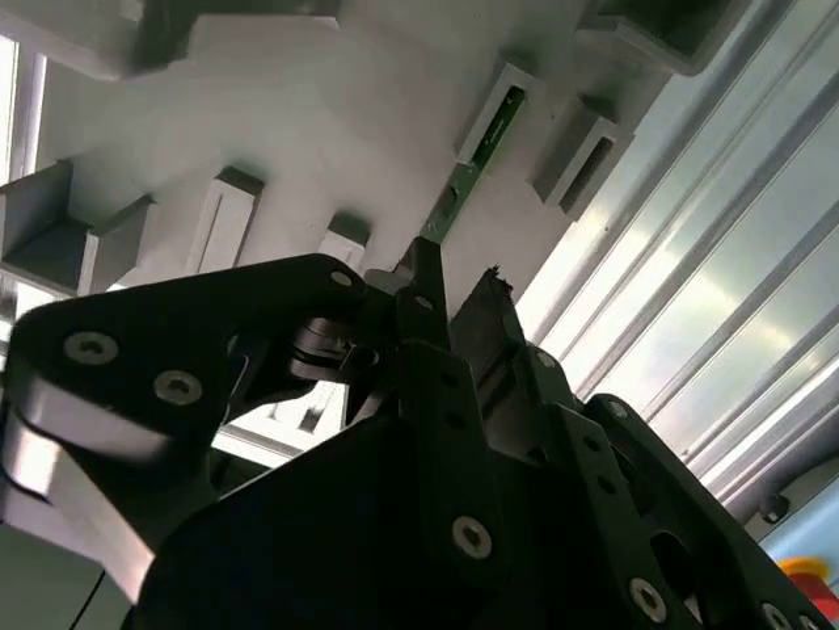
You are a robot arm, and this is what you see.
**Question:** narrower than 0.41 in, the grey holder block at 593,143?
**Answer:** No

